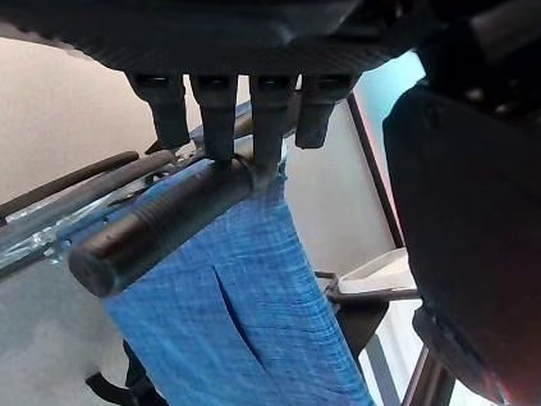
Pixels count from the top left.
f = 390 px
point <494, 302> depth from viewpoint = 7.1 centimetres
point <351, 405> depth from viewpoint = 32.4 centimetres
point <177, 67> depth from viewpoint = 8.1 centimetres
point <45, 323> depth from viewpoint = 75.9 centimetres
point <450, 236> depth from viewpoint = 7.2 centimetres
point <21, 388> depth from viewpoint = 69.9 centimetres
